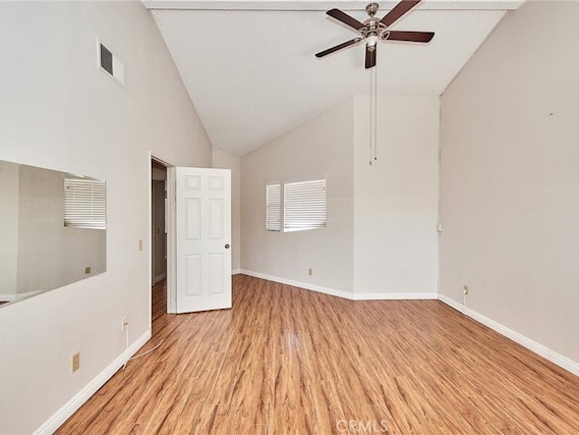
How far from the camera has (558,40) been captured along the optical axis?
2594 mm

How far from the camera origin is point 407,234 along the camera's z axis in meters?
4.39

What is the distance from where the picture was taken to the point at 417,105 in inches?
172

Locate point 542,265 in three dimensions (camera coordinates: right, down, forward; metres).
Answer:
(2.55, 0.48, 2.75)

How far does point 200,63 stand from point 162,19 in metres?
0.64

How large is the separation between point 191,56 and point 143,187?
1871 millimetres

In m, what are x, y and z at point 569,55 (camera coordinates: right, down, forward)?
(2.55, -1.48, 2.50)

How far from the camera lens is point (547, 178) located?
270 cm

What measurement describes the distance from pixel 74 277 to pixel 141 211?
108cm

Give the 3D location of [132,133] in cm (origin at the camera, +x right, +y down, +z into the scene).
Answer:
(-155, -82, 256)

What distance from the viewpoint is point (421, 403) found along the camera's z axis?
6.44 feet

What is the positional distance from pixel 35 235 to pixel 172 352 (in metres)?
1.71

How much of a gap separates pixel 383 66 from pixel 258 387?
4042 millimetres

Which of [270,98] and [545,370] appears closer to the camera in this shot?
[545,370]

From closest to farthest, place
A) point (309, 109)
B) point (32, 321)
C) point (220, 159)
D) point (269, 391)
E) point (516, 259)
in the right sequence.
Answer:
point (32, 321), point (269, 391), point (516, 259), point (309, 109), point (220, 159)

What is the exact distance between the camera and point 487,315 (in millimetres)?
3405

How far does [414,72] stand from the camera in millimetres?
3796

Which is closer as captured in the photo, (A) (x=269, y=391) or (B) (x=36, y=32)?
(B) (x=36, y=32)

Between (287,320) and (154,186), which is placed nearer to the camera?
(287,320)

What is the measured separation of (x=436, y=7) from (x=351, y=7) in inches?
35.0

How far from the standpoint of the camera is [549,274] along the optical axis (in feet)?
8.77

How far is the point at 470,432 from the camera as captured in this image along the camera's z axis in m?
1.72

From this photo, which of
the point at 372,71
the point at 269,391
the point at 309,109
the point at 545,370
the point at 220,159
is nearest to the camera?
the point at 269,391
